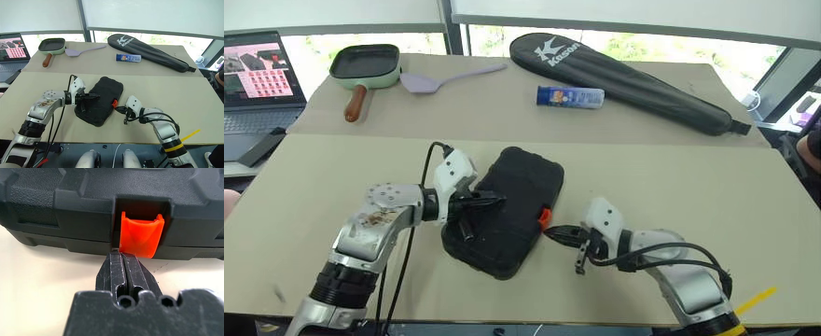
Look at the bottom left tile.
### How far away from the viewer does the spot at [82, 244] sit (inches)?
4.4

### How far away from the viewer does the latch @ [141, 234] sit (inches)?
3.5

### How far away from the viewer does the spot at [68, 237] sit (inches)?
4.1

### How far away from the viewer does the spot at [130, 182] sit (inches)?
3.7

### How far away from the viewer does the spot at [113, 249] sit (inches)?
4.6

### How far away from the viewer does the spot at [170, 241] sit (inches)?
3.8

